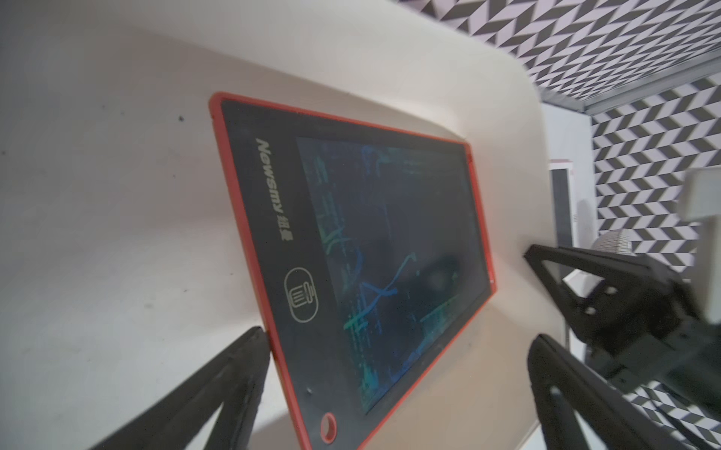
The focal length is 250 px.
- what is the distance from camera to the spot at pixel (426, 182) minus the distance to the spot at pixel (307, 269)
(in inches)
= 3.2
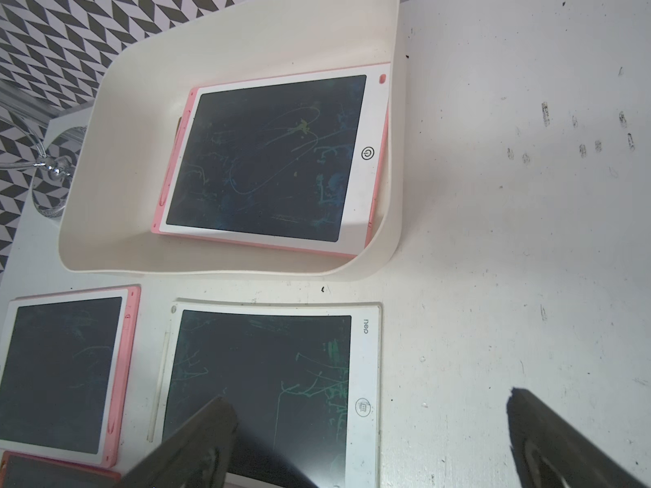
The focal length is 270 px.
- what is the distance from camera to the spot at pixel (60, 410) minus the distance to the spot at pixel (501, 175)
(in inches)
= 4.9
